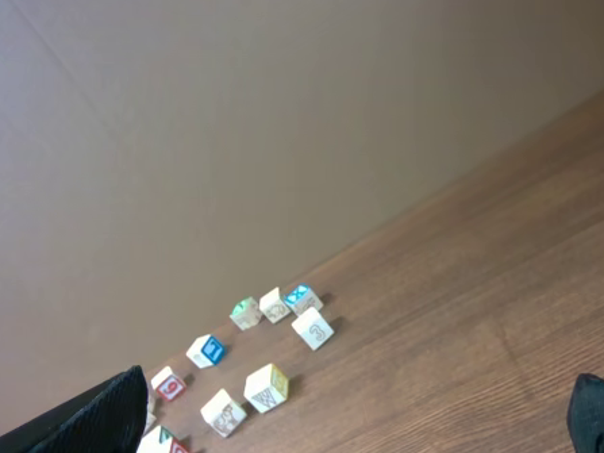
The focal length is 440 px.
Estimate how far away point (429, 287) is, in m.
0.454
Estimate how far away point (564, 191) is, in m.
0.456
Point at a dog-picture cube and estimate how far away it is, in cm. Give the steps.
Pixel: (204, 353)
Endpoints: (194, 340), (217, 363)
Span in the image = √((217 - 194)² + (363 - 340)²) = 33 px
Actual span ≈ 4.4 cm
Depth = focal length × actual span / span in the image = 440 × 4.4 / 33 = 58.7 cm
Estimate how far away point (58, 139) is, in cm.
56.3
